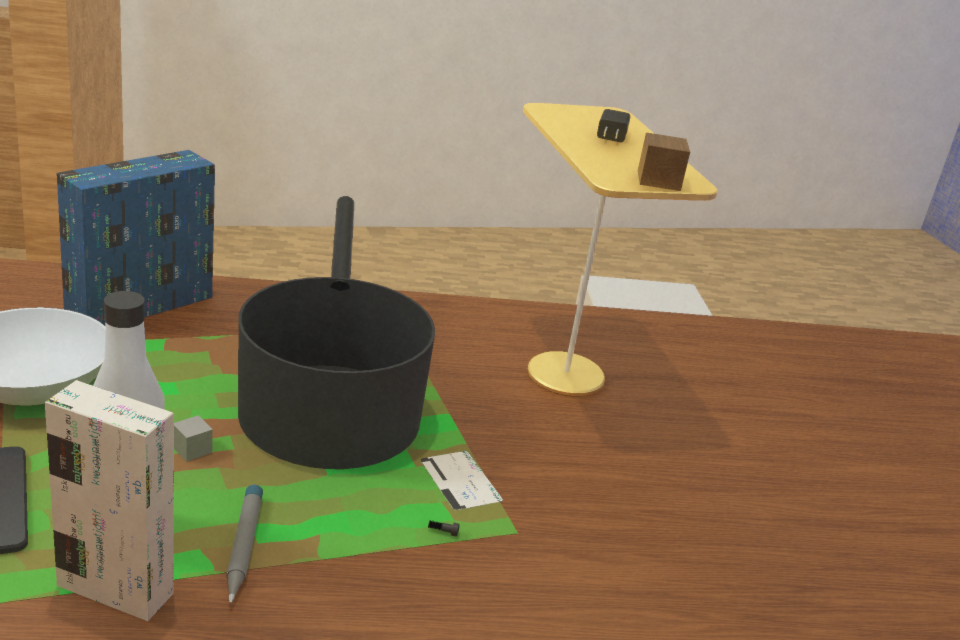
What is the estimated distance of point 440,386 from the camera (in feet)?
3.993

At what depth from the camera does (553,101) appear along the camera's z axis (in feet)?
12.322

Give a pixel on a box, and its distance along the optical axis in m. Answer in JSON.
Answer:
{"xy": [112, 497], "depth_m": 0.798}

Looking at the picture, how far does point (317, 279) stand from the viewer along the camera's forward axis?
3.804 feet

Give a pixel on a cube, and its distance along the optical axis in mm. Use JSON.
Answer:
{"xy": [193, 438], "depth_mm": 1023}

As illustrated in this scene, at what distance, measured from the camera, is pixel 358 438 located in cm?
104.0

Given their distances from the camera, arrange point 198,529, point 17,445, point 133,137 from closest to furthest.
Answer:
point 198,529
point 17,445
point 133,137

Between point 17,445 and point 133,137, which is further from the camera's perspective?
point 133,137

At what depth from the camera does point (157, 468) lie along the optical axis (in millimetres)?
789

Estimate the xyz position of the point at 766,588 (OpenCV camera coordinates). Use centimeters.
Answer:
(26.7, 25.0, 98.5)

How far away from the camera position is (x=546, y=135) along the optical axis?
1146 mm

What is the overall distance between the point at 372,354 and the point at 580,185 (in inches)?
112.39

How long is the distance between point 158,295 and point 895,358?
3.188 ft

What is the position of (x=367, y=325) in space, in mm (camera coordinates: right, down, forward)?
(-127, 6, 1188)

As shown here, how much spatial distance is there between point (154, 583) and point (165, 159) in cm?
57.0

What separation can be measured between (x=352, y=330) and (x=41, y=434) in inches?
13.46

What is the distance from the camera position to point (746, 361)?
1375mm

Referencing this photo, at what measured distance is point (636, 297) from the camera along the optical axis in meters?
2.400

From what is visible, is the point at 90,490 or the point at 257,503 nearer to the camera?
the point at 90,490
